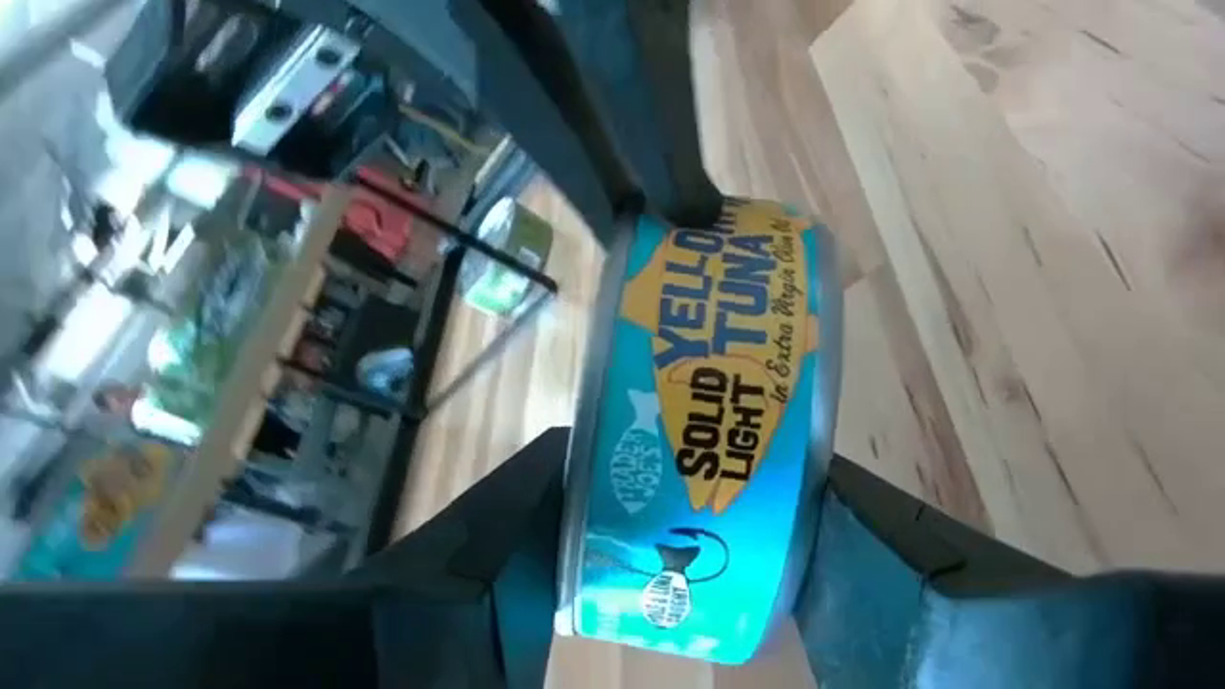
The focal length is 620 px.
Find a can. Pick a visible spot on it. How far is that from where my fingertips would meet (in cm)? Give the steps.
Where the fingertips would meet: at (674, 458), depth ≈ 11.0 cm
Can: at (712, 374), depth ≈ 8.3 cm
Ahead = object depth − fingertip depth = 8.3 − 11.0 = -2.7 cm
Right of the fingertips ≈ 0.3 cm
Down from the fingertips ≈ -1.6 cm
Total distance = √(ahead² + right² + down²) = √((-2.7)² + 0.3² + (-1.6)²) = 3.2 cm
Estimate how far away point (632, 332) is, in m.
0.085
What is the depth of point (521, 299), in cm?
45.6
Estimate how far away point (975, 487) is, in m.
0.143
